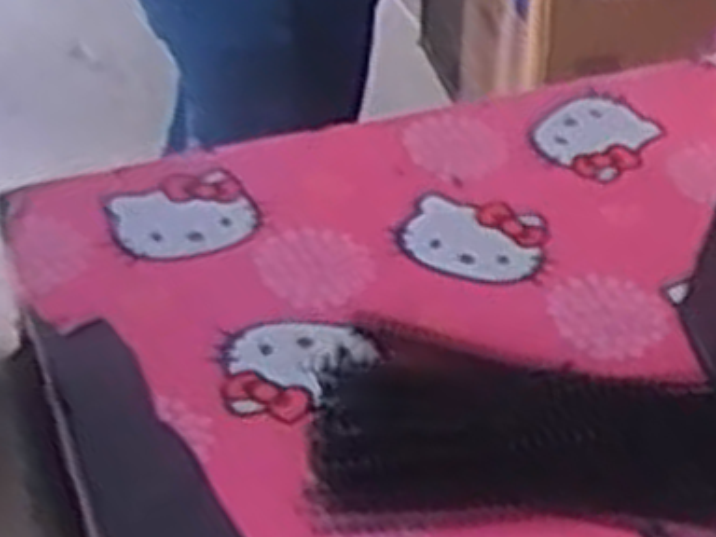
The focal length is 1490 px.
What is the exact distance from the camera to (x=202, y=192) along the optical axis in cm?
89.7

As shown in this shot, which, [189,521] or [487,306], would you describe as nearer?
[189,521]

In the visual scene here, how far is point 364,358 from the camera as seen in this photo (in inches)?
30.63

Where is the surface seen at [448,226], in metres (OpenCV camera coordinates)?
(0.052, -0.024, 0.858)

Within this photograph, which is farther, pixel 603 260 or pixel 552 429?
pixel 603 260

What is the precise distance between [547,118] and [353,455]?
0.348 metres

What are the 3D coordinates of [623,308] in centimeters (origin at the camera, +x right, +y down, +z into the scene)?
(14.5, 2.2, 80.6)

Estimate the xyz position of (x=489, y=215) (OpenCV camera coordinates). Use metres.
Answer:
(0.077, -0.031, 0.874)

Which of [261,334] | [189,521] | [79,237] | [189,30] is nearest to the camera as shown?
[189,521]

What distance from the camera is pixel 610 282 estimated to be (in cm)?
82.7

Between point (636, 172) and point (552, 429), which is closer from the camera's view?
point (552, 429)

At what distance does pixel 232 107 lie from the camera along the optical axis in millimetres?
1331

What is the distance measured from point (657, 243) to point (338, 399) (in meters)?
0.225

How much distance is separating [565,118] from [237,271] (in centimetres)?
25.0

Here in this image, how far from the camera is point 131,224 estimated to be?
34.66 inches

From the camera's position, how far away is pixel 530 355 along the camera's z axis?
0.779 metres

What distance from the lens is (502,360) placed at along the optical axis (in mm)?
770

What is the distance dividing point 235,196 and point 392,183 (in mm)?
91

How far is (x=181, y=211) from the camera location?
88.2cm

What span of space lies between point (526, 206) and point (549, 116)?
0.307ft

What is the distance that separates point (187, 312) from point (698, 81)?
15.50 inches

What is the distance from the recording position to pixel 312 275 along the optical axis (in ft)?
2.733

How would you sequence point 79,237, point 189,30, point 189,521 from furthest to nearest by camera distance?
point 189,30 > point 79,237 > point 189,521
